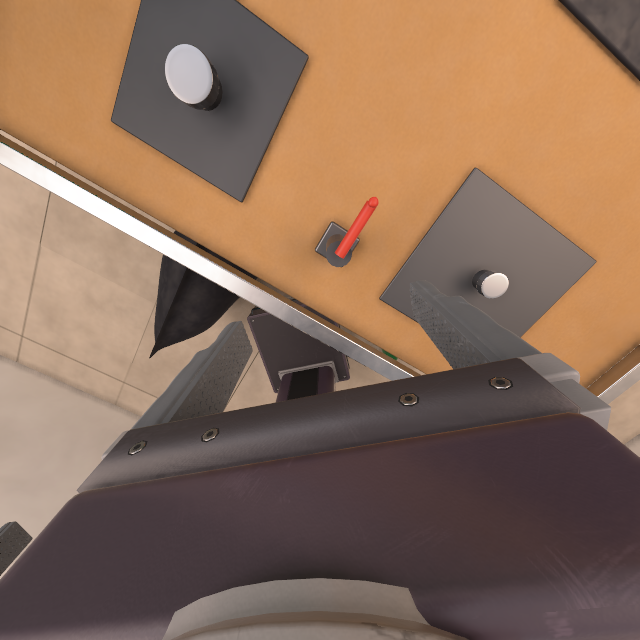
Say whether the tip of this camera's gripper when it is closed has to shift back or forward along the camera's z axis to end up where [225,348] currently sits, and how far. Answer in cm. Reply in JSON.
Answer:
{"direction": "back", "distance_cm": 3.1}

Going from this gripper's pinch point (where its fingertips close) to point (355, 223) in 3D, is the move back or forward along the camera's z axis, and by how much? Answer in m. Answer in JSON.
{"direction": "forward", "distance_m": 0.247}

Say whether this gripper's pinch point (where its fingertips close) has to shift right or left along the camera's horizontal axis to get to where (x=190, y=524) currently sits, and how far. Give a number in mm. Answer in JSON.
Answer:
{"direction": "left", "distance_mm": 28}

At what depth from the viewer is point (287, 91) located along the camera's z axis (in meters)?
0.473

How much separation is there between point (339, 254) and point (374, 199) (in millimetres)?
95

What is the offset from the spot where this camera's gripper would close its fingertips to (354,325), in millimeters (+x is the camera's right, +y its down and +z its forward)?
(75, 14, 461)

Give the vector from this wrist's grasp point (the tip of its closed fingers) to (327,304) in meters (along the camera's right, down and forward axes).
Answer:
(0.012, -0.034, 0.443)

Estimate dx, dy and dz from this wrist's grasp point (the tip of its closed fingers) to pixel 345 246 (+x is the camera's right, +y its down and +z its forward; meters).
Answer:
(0.036, -0.116, 0.259)

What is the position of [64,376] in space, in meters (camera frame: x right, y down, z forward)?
(-1.552, 0.343, 1.701)

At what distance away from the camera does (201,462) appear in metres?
0.064

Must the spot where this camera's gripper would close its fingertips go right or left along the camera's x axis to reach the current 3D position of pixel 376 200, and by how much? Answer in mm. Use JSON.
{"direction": "right", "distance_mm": 79}

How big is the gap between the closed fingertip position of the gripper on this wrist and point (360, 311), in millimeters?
456

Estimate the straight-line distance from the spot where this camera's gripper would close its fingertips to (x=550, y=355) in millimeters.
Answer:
122

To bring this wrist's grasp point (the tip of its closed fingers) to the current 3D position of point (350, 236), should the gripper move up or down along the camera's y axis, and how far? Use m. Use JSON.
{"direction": "up", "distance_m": 0.130}

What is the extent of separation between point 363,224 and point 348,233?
0.086 ft

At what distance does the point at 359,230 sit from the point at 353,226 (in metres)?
0.011

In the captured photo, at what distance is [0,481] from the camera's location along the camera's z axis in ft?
4.040

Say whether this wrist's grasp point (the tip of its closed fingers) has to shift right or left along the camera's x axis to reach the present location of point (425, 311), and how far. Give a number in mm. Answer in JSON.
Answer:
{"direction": "right", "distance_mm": 52}

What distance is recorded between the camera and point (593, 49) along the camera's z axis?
448 millimetres

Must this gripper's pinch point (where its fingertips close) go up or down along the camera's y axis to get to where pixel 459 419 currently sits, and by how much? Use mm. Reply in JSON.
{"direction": "down", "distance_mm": 21}
